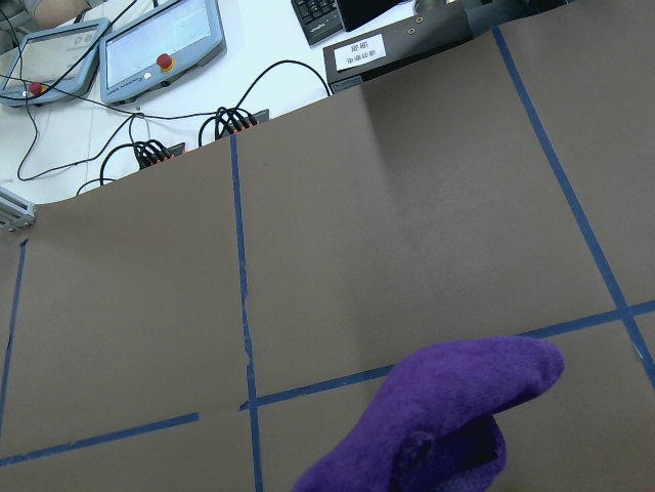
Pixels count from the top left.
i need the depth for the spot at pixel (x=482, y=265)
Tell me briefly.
That's 51.8 cm.
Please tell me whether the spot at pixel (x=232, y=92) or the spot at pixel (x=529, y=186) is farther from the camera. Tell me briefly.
The spot at pixel (x=232, y=92) is further away.
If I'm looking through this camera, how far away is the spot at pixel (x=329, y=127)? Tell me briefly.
About 66.7 cm from the camera.
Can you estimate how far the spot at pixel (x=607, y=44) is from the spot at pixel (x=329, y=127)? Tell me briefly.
About 35.9 cm, straight-line.
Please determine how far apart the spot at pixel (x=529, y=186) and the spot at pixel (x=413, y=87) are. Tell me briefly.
It's about 21.4 cm.
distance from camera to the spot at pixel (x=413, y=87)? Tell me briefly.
It's 64.5 cm away.
